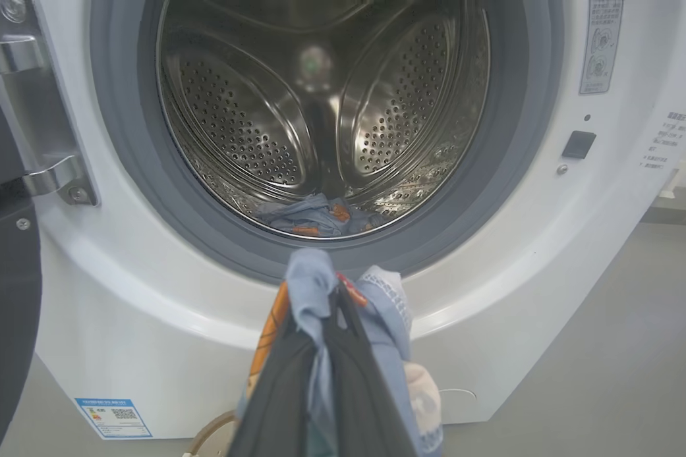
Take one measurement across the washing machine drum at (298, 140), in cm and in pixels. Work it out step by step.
Actual size ≈ 31.7 cm
Opposite edges: (113, 140), (540, 140)
Apparent size = 540 - 113 = 427 px
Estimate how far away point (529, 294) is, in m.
0.337
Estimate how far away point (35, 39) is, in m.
0.181
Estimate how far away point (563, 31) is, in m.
0.213
